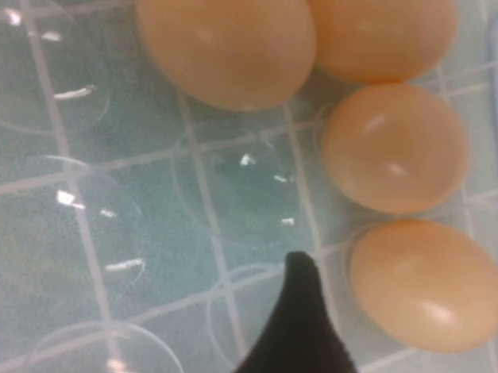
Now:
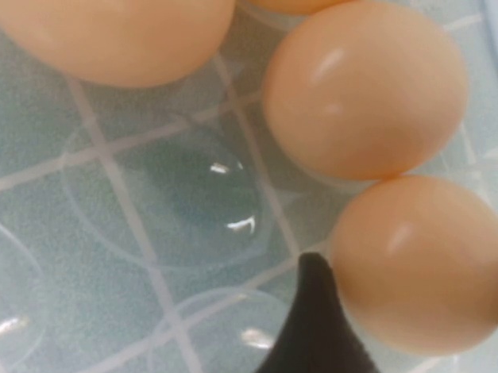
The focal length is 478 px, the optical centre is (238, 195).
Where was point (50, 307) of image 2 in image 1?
[143, 256]
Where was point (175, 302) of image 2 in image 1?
[228, 269]
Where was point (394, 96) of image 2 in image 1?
[413, 144]
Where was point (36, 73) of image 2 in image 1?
[158, 86]
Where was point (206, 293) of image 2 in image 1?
[250, 266]
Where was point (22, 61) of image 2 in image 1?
[150, 77]
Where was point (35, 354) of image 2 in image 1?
[129, 288]
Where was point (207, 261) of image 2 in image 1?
[254, 243]
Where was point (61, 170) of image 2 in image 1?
[164, 159]
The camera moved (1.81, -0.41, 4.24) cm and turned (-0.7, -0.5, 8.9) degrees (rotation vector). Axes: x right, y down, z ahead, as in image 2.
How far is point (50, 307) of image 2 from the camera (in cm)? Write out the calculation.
Same point in image 1: (143, 256)
Lens distortion: small
With the camera's turn undone = (143, 256) rotated by (0.7, 0.5, -8.9) degrees = (158, 264)
Disparity in x = 158 - 50 = 108 px
Pixels from centre = 158 - 238 = -80 px
Depth = (focal length * move right - pixels from centre * move ahead) / disparity = (478 * 1.81 - (-80) * 4.24) / 108 = (865.18 - (-339.2)) / 108 = 1204.38 / 108 = 11.2 cm
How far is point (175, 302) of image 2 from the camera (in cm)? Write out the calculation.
Same point in image 1: (228, 269)
Lens distortion: small
With the camera's turn undone = (228, 269) rotated by (0.7, 0.5, -8.9) degrees = (243, 263)
Disparity in x = 243 - 175 = 68 px
Pixels from centre = 243 - 238 = 5 px
Depth = (focal length * move right - pixels from centre * move ahead) / disparity = (478 * 1.81 - 5 * 4.24) / 68 = (865.18 - 21.2) / 68 = 843.98 / 68 = 12.4 cm
